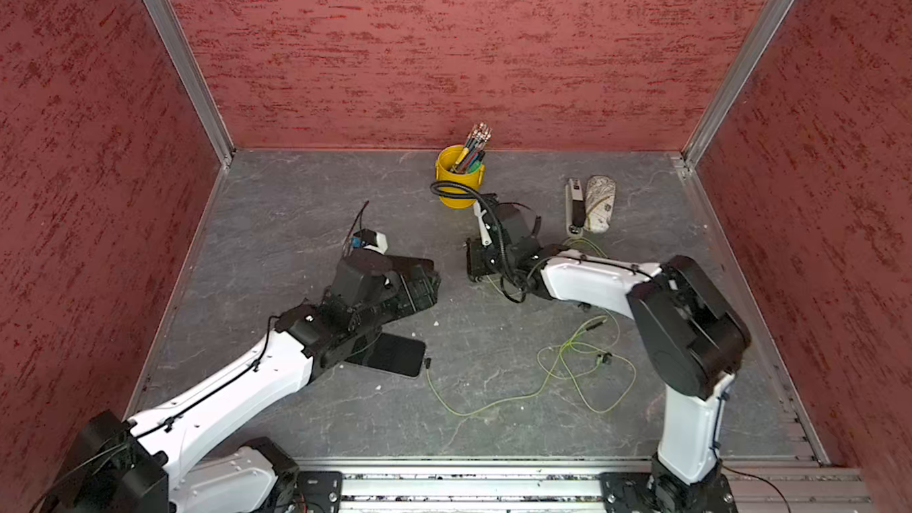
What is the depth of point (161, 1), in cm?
93.7
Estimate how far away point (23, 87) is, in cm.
65.8
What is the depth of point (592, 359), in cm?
90.3
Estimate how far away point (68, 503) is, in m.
0.42
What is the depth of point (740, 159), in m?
1.10
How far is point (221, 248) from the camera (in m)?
1.05
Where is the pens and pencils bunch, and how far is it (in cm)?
(470, 158), 104.9 cm
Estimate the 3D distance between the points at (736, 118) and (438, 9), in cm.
71.6
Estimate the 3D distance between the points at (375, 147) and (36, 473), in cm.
88.2
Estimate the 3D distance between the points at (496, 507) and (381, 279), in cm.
42.2
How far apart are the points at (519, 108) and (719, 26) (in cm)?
44.0
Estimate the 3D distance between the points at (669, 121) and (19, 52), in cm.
125.6
